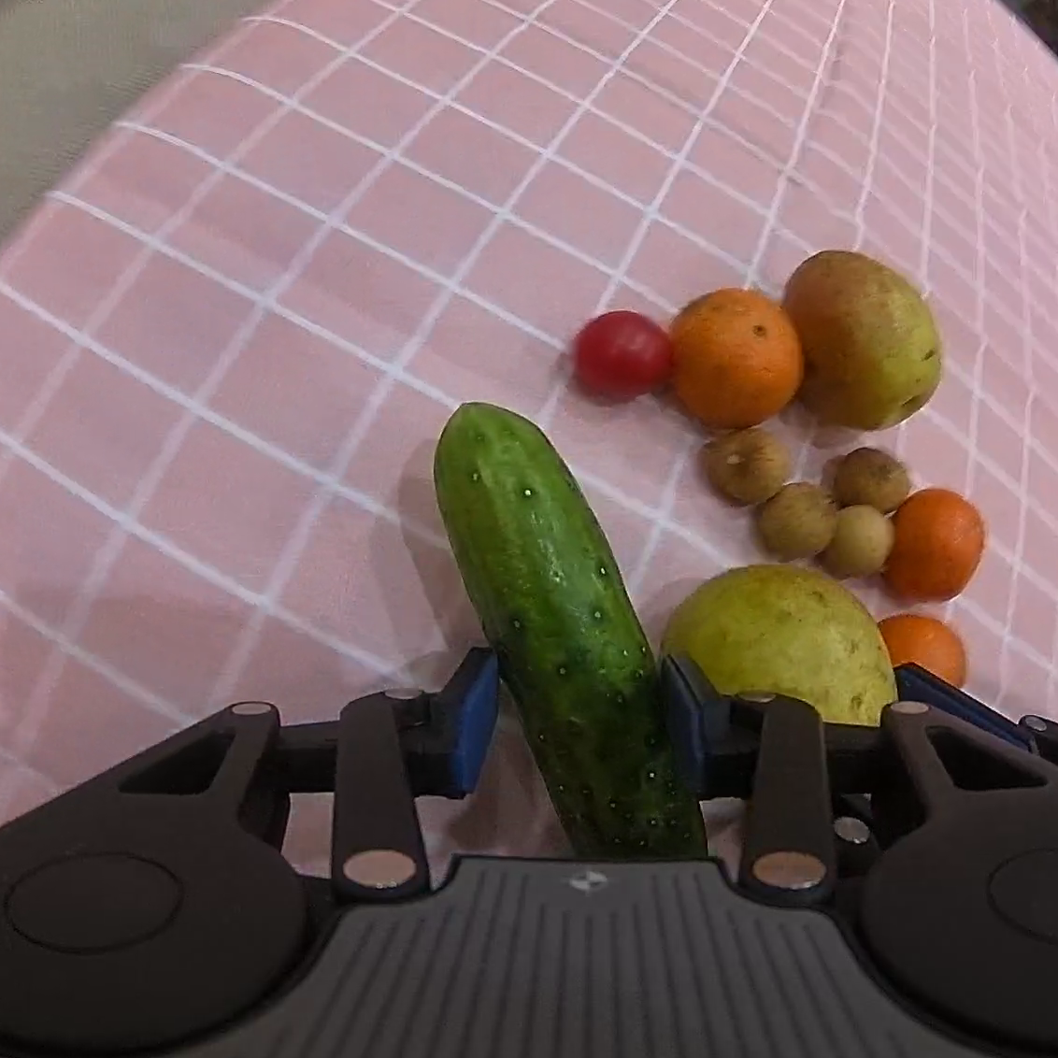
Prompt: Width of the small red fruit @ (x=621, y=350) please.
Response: around 3cm

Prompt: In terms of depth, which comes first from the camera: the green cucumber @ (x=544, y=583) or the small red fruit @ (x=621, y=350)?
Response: the green cucumber

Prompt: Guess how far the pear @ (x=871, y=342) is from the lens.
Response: around 22cm

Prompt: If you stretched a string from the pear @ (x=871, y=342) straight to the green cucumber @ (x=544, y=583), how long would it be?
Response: around 15cm

